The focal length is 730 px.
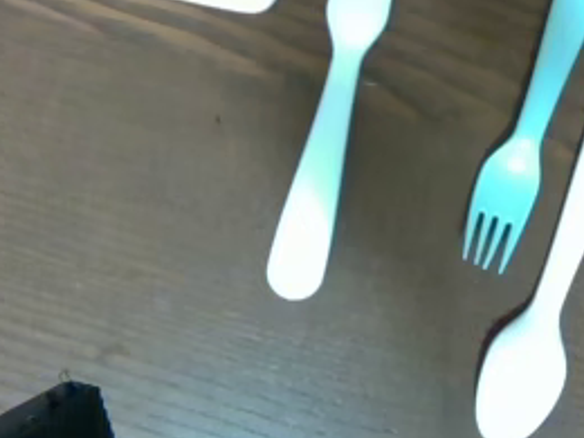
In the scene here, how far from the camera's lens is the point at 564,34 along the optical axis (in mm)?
301

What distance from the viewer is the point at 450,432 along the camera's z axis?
0.953 feet

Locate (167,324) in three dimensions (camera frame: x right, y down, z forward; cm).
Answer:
(-4.7, 4.1, 30.4)

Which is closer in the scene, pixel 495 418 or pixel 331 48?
pixel 495 418

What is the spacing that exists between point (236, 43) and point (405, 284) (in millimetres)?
123

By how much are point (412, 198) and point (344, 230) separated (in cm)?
3.1

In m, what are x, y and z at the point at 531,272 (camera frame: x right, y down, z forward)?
(0.100, 0.023, 0.295)

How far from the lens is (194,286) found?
0.30 m

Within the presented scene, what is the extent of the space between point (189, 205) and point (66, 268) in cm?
5.2

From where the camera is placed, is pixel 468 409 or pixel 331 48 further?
pixel 331 48

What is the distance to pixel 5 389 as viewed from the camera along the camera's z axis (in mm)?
305

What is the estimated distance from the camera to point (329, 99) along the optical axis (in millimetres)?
308

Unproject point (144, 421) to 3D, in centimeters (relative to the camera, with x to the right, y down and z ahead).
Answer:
(-5.4, 7.6, 30.0)

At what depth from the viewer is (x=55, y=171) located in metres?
0.31

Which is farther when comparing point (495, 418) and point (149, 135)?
point (149, 135)

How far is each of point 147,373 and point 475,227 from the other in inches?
5.55

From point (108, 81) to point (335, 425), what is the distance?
0.17 metres

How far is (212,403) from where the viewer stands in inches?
11.76

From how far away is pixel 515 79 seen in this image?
1.001 ft

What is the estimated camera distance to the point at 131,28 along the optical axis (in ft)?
1.05

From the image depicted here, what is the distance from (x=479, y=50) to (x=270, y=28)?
91mm
